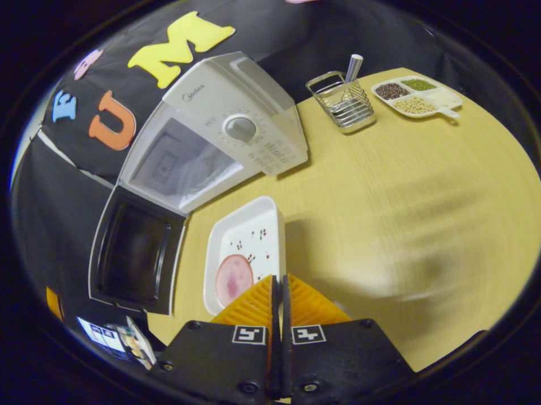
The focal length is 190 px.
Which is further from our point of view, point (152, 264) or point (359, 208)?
point (152, 264)

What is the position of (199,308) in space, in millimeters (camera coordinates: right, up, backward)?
(-154, -258, -305)

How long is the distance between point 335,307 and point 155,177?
18.56 inches

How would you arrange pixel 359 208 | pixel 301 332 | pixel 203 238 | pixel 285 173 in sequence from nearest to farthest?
pixel 301 332 → pixel 359 208 → pixel 285 173 → pixel 203 238

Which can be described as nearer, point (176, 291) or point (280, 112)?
point (280, 112)

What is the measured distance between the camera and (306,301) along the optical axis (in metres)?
0.099

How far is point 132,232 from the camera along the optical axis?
367mm

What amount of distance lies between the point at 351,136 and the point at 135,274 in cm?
61.5

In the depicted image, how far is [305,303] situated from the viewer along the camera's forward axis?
9.7cm

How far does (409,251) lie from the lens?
144 mm

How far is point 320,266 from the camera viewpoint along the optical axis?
203 millimetres

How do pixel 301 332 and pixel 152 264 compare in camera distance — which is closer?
pixel 301 332

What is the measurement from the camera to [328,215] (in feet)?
0.765

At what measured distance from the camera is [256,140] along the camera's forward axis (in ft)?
0.820

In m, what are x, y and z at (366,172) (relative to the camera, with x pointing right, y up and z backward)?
(0.133, 0.048, -0.224)

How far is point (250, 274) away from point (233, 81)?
0.256 metres

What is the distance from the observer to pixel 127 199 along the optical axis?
0.368 meters

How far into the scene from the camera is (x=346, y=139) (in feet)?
0.902

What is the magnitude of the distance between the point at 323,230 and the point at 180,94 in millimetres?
272

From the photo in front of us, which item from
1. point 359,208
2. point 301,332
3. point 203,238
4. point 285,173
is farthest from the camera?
point 203,238

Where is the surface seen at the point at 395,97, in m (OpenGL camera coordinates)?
(0.231, 0.226, -0.217)

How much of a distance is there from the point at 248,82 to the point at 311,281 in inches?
12.20

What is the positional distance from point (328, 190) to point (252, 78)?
229 millimetres
